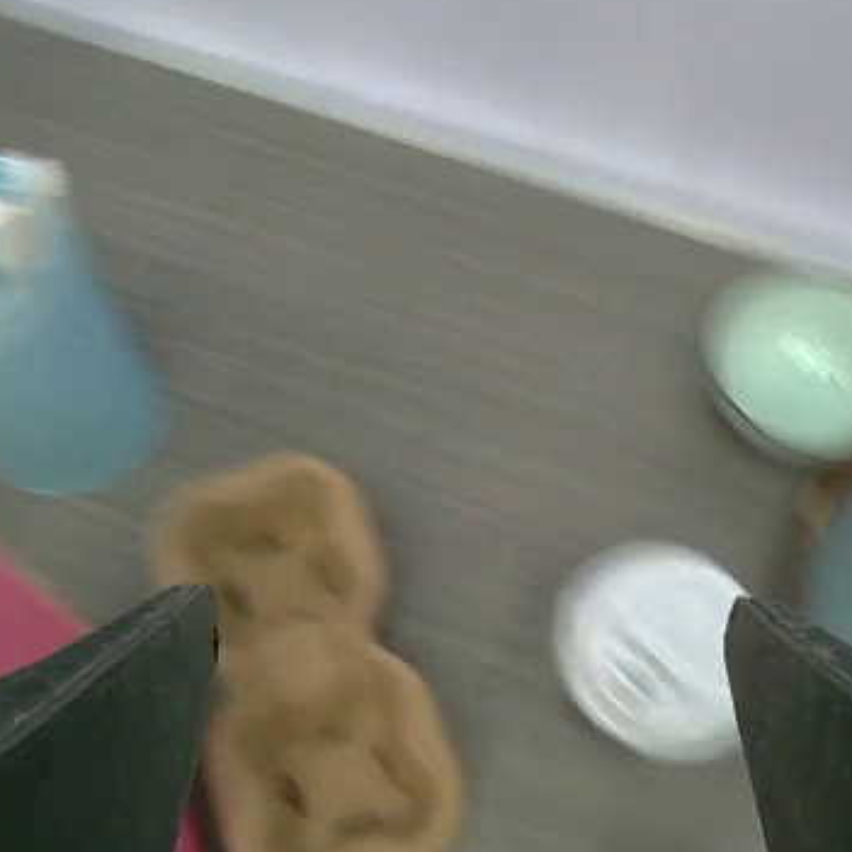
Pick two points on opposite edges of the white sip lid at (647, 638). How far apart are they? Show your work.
True span ≈ 9.2 cm
Endpoints: (644, 753), (651, 541)
Span in pixels = sqrt((651 - 644)^2 + (753 - 541)^2) = 212 px
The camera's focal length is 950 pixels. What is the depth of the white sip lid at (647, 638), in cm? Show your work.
Depth = focal length * true span / span in pixels = 950 * 9.2 / 212 = 41.2 cm
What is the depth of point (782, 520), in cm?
54.1
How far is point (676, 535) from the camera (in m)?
0.54
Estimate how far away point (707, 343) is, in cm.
59.1
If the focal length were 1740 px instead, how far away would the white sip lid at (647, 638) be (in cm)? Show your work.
Depth = focal length * true span / span in pixels = 1740 * 9.2 / 212 = 75.5 cm
